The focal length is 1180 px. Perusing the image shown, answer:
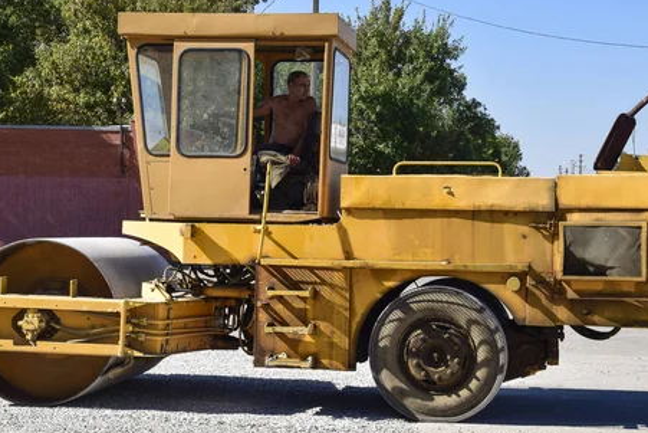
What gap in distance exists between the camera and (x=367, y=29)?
45.9 metres

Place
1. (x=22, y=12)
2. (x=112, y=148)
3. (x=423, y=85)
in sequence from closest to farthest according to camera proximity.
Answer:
(x=112, y=148) < (x=423, y=85) < (x=22, y=12)

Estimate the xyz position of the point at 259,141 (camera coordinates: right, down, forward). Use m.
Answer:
(-0.54, -0.63, 9.84)

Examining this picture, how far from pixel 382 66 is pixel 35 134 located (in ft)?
49.5

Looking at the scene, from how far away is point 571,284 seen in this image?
8890mm

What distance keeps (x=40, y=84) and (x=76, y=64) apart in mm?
3516

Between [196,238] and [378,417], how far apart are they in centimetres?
203

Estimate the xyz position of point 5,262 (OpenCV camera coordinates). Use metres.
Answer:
(-2.71, 0.39, 9.95)

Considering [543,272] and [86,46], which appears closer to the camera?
[543,272]

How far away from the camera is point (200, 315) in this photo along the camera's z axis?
31.9 ft

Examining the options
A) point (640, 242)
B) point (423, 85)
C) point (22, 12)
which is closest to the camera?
point (640, 242)

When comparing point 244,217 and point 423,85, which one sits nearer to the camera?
point 244,217

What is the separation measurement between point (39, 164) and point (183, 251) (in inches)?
990

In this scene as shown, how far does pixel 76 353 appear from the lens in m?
9.20

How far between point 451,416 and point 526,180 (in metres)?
1.88

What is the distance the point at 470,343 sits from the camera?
9030 mm

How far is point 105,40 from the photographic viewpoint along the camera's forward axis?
36.5 meters

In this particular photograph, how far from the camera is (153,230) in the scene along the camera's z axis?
9.64 meters

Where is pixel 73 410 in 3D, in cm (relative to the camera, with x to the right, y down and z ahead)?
(-196, 152, 921)

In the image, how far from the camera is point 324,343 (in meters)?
9.16

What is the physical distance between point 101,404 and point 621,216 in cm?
436

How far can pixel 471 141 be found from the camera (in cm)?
4695
